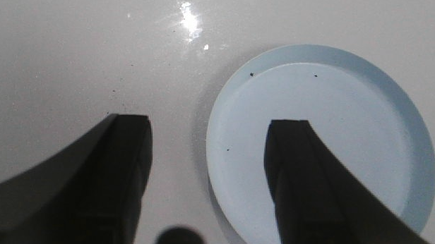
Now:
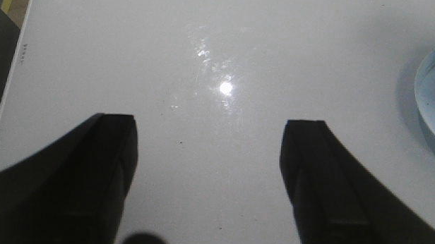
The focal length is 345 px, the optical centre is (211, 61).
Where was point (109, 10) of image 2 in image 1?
out of view
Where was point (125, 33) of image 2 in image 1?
out of view
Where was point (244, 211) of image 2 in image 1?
out of view
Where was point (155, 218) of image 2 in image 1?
out of view
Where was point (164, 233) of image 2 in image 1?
out of view
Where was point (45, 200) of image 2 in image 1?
on the gripper
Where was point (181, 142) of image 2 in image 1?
hidden
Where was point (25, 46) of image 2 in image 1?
out of view
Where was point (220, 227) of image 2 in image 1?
out of view
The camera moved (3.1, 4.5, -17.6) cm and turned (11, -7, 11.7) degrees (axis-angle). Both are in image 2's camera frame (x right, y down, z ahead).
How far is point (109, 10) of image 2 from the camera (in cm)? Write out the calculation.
In image 1: out of view, so can't triangulate
Estimated depth ≈ 61.2 cm
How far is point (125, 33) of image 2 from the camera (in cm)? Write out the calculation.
In image 1: out of view, so can't triangulate
Estimated depth ≈ 57.6 cm
